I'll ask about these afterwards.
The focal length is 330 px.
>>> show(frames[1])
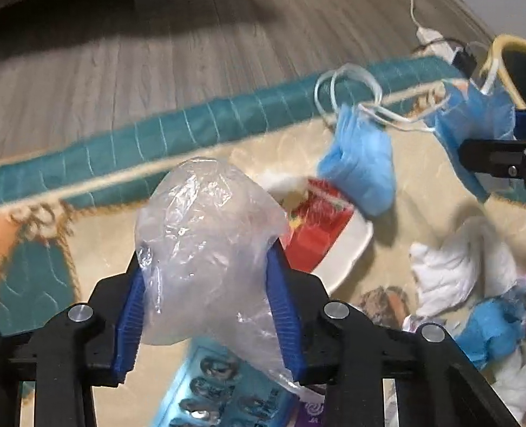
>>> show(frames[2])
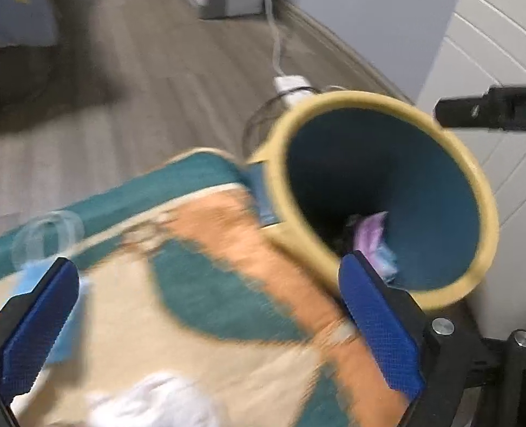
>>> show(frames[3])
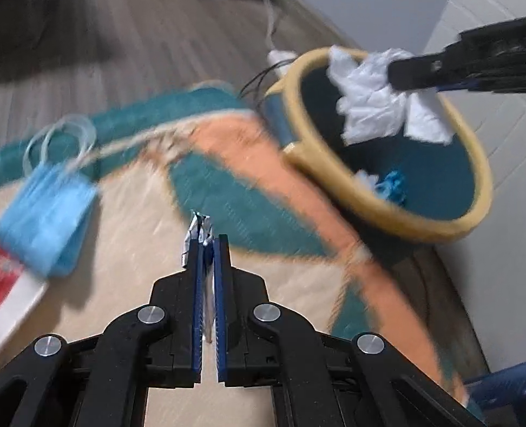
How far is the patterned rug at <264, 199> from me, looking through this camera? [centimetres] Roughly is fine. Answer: 25 cm
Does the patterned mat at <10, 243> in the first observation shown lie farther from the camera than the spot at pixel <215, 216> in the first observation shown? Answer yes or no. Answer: yes
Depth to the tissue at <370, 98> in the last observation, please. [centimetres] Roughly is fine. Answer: 17 cm
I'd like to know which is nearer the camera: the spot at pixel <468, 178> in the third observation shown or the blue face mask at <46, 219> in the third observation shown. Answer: the blue face mask at <46, 219> in the third observation shown
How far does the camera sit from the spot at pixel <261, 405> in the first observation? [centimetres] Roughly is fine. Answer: 16 cm
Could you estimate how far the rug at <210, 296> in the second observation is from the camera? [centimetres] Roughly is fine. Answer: 24 cm
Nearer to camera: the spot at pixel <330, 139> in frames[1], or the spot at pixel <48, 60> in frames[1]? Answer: the spot at pixel <330, 139> in frames[1]
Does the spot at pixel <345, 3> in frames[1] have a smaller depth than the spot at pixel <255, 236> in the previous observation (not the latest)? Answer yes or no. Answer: no
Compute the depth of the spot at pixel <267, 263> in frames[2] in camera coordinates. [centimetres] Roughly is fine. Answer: 26 cm
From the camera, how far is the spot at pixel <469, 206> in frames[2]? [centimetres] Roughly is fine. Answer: 33 cm
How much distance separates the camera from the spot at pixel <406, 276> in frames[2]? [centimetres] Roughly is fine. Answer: 44 cm
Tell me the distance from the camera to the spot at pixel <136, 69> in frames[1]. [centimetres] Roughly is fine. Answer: 59 cm
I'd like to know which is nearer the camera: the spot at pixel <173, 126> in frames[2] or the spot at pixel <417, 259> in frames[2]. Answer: the spot at pixel <417, 259> in frames[2]
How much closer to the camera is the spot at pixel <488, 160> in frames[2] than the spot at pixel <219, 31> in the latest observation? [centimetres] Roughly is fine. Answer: 40 cm
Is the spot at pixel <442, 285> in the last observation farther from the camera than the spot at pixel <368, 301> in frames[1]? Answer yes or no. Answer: yes
